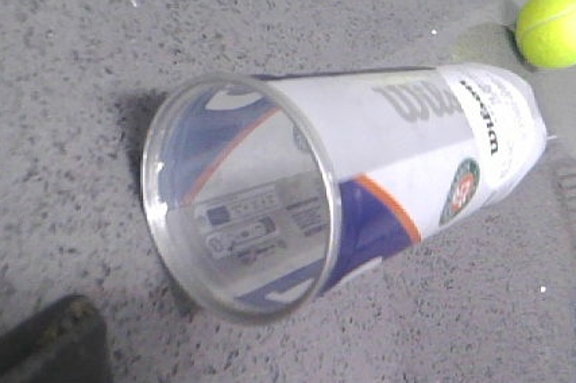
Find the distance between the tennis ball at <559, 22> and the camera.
523 millimetres
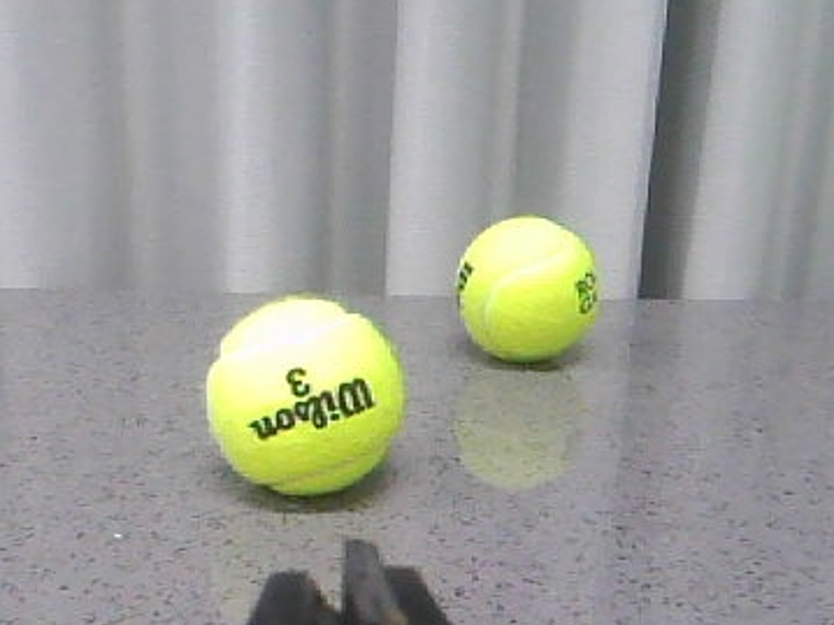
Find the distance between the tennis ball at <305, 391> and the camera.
366 millimetres
